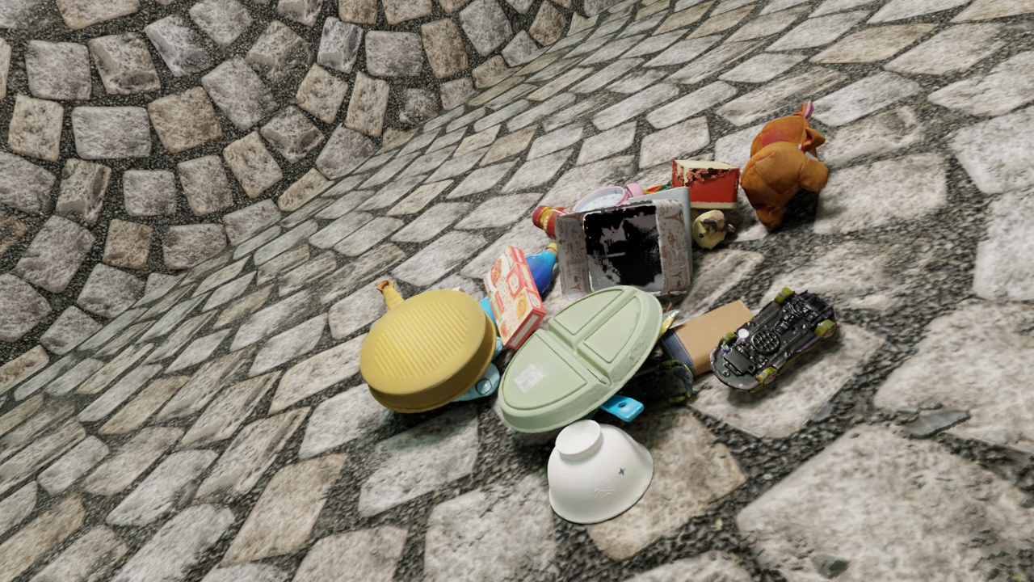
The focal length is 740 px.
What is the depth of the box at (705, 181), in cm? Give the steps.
Edges: (671, 184), (738, 184)
Physical span ≈ 10.4 cm
Span in pixels = 738 − 671 = 67 px
Depth = focal length × physical span / span in pixels = 740 × 10.4 / 67 = 114.9 cm
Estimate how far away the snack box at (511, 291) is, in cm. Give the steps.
Edges: (501, 255), (527, 339)
Physical span ≈ 12.7 cm
Span in pixels = √((527 − 501)² + (339 − 255)²) = 88 px
Depth = focal length × physical span / span in pixels = 740 × 12.7 / 88 = 106.8 cm
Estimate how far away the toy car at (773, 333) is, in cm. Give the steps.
Edges: (719, 380), (824, 300)
Physical span ≈ 14.4 cm
Span in pixels = √((824 − 719)² + (380 − 300)²) = 132 px
Depth = focal length × physical span / span in pixels = 740 × 14.4 / 132 = 80.7 cm
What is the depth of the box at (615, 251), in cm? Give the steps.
Edges: (556, 242), (691, 242)
Physical span ≈ 18.7 cm
Span in pixels = 691 − 556 = 135 px
Depth = focal length × physical span / span in pixels = 740 × 18.7 / 135 = 102.5 cm
